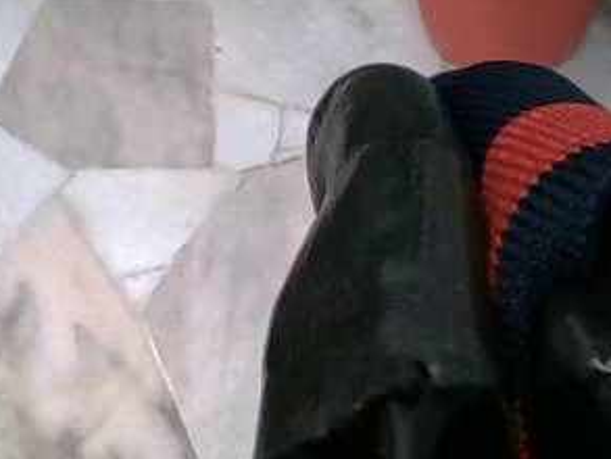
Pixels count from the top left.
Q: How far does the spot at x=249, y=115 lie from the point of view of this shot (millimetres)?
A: 927 millimetres
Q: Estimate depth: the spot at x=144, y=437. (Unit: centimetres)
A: 79.0 centimetres
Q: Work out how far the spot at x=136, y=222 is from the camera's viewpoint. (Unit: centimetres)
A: 88.7 centimetres
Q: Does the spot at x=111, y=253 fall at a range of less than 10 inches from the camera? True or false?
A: false
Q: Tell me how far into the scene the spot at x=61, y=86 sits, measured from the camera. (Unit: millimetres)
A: 979 millimetres
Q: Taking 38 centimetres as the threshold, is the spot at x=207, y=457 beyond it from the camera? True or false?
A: true
